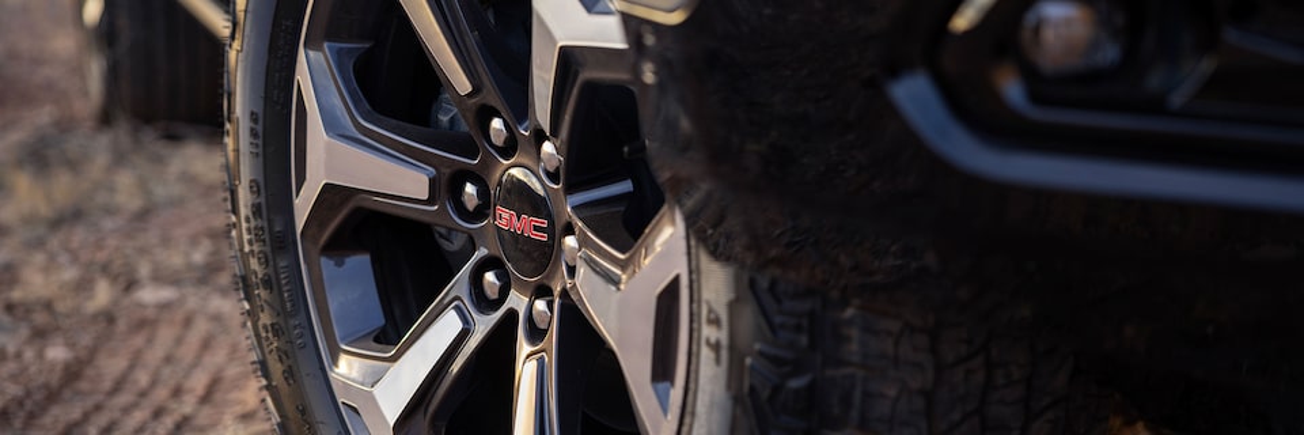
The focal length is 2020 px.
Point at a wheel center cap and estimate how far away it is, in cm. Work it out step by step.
Pixel: (524, 223)
Edges: (515, 167), (533, 277)
Span in the image = √((533 - 515)² + (277 - 167)²) = 111 px
Real span ≈ 8.2 cm
Depth = focal length × real span / span in the image = 2020 × 8.2 / 111 = 149.2 cm
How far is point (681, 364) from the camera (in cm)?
127.8
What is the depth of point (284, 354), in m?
1.694
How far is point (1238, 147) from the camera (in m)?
1.070
